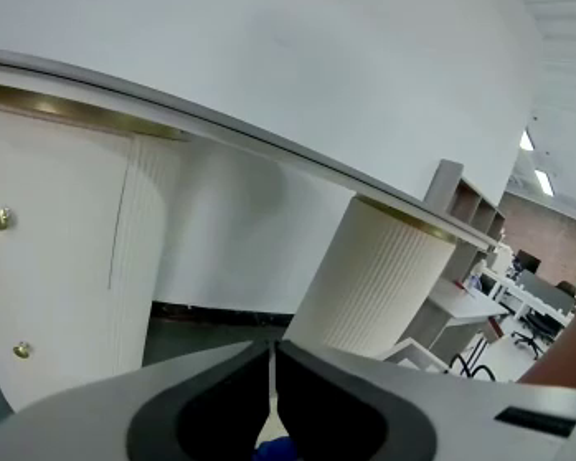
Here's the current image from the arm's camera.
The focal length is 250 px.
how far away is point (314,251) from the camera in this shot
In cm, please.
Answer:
Approx. 103.6 cm
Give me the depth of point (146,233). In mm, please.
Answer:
Approx. 342 mm
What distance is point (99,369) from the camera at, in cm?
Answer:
Approx. 36.1 cm
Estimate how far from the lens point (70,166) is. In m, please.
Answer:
Approx. 0.204 m
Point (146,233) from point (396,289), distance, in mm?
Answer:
Approx. 527 mm
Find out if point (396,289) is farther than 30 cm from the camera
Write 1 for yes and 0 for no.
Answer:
1
